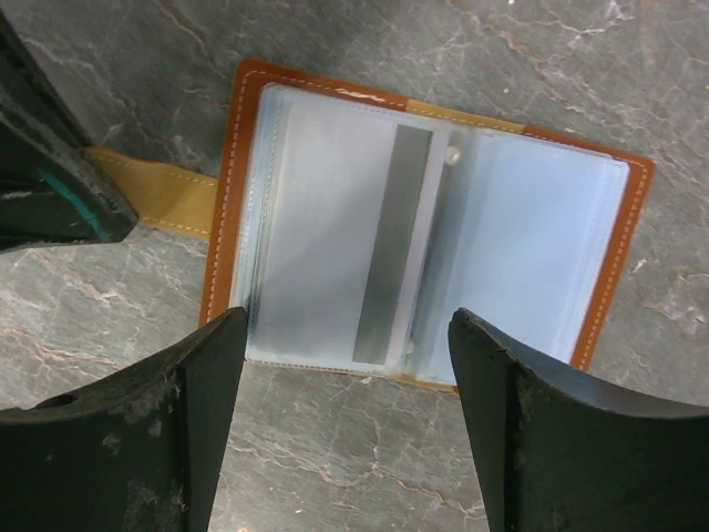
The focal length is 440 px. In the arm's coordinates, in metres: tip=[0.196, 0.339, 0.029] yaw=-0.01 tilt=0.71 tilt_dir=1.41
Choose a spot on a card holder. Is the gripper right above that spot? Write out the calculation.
Card holder: at (227, 211)
Going straight down, the gripper lands at: (343, 312)
Error right in the image ~ -0.039 m
Error up in the image ~ 0.037 m
Image right, in the arm's axes = (cos(yaw), sin(yaw)) = (cos(-0.01), sin(-0.01)) = (1.000, -0.010)
Image up, in the arm's axes = (-sin(yaw), cos(yaw)) = (0.010, 1.000)
Move = error right * image right + error up * image up = -0.039 * (1.000, -0.010) + 0.037 * (0.010, 1.000) = (-0.039, 0.037) m
Goal = tip + move = (0.196, 0.339) + (-0.039, 0.037) = (0.157, 0.376) m
Distance to move = sqrt((-0.039)**2 + 0.037**2) = 0.054 m
Lined up (within 0.02 m)? 0.054 >= 0.02, so no
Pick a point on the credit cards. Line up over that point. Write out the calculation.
Credit cards: at (388, 244)
Going straight down, the gripper lands at: (343, 312)
Error right in the image ~ 0.017 m
Error up in the image ~ 0.025 m
Image right, in the arm's axes = (cos(yaw), sin(yaw)) = (cos(-0.01), sin(-0.01)) = (1.000, -0.010)
Image up, in the arm's axes = (-sin(yaw), cos(yaw)) = (0.010, 1.000)
Move = error right * image right + error up * image up = 0.017 * (1.000, -0.010) + 0.025 * (0.010, 1.000) = (0.017, 0.025) m
Goal = tip + move = (0.196, 0.339) + (0.017, 0.025) = (0.213, 0.364) m
Distance to move = sqrt(0.017**2 + 0.025**2) = 0.030 m
Lined up before the move (within 0.02 m)? 0.030 >= 0.02, so no
